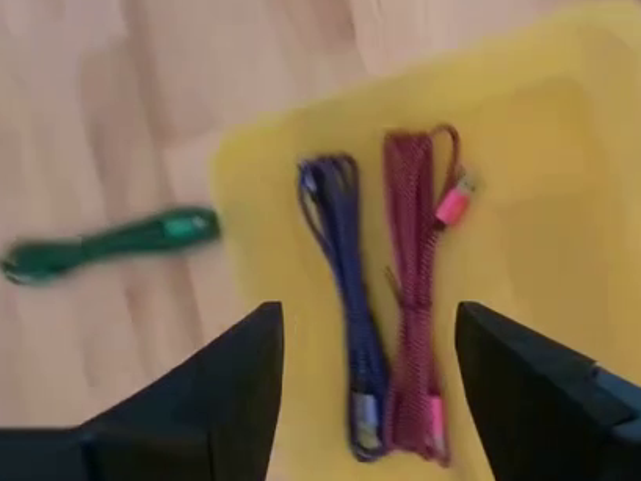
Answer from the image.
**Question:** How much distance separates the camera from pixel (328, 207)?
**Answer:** Approximately 27.1 centimeters

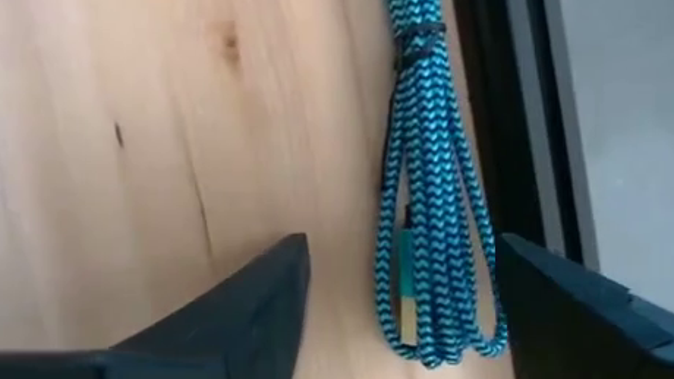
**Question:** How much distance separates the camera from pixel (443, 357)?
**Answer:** Approximately 11.4 centimeters

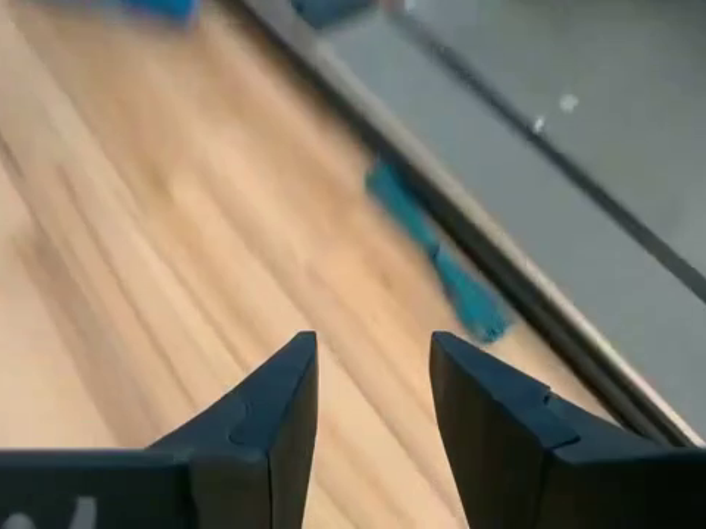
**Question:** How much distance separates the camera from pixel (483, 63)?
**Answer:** Approximately 148.0 centimeters

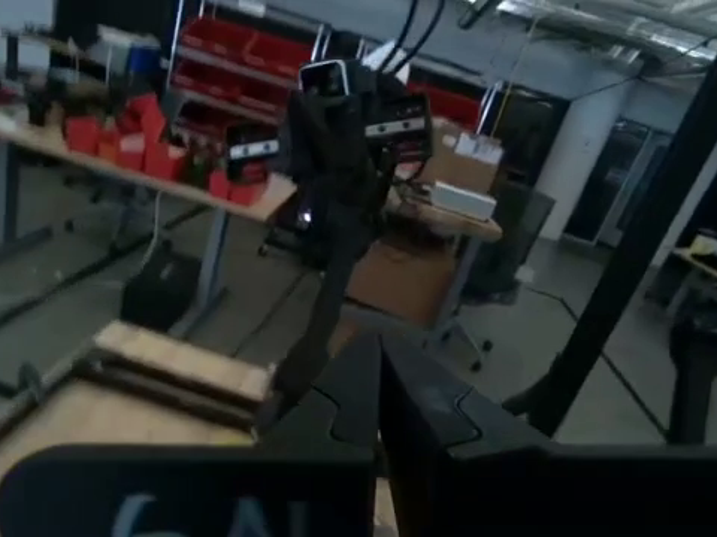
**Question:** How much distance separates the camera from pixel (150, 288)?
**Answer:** Approximately 231.1 centimeters

